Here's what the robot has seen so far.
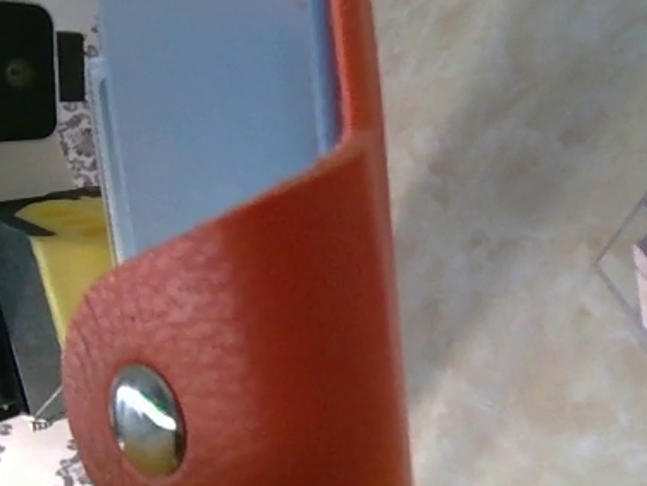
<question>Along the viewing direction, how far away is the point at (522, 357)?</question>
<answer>about 35.8 cm</answer>
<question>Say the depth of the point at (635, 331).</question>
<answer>about 30.3 cm</answer>
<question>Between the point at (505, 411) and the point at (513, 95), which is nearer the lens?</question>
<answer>the point at (505, 411)</answer>
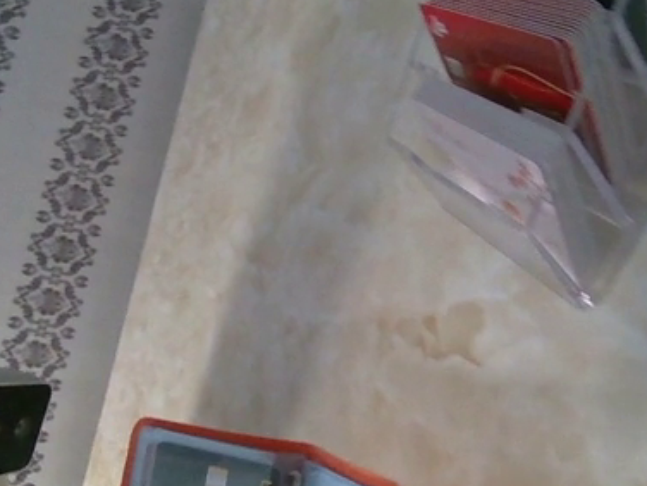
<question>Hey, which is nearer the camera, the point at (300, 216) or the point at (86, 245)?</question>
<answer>the point at (300, 216)</answer>
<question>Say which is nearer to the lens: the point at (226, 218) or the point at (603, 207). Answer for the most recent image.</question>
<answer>the point at (603, 207)</answer>
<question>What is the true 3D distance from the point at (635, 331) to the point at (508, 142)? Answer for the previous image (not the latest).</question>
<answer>about 17.3 cm</answer>
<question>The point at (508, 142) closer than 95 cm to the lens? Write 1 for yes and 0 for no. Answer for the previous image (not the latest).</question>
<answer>1</answer>
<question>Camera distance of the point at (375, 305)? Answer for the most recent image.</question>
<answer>about 34.9 cm</answer>
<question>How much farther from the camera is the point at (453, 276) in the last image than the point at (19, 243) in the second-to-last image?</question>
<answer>13.6 cm</answer>
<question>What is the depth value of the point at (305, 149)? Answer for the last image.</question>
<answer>about 46.7 cm</answer>
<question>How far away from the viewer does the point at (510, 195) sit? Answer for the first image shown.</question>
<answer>about 41.7 cm</answer>
